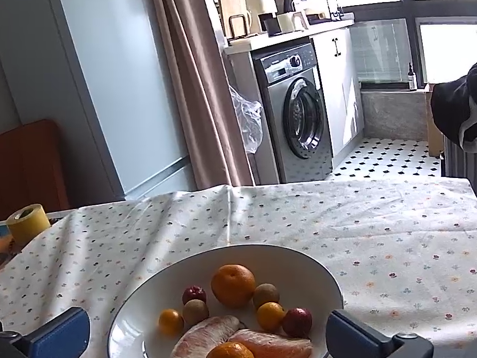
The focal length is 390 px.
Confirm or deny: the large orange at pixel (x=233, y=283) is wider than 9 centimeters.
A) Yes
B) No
B

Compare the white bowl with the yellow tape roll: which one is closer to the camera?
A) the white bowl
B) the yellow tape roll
A

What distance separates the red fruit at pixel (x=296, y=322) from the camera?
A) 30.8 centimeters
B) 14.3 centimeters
A

